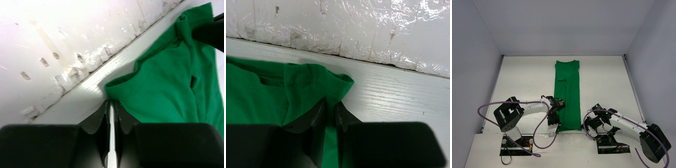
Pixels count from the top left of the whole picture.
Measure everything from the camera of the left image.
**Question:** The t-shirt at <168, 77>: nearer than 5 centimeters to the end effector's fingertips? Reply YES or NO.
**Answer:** NO

